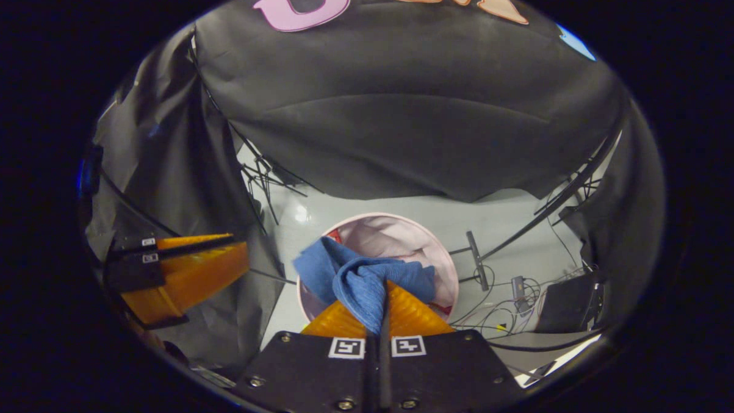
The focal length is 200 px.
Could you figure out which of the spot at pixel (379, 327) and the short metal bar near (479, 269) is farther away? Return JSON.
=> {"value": "short metal bar near (479, 269)"}
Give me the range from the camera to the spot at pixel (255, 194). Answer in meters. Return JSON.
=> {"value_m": 1.270}
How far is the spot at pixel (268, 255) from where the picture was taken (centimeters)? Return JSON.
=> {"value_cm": 106.1}
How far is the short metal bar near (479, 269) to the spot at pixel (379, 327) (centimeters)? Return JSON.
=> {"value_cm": 93.7}
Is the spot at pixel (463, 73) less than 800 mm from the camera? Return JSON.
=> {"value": true}
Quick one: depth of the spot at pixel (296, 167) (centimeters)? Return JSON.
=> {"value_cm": 89.0}
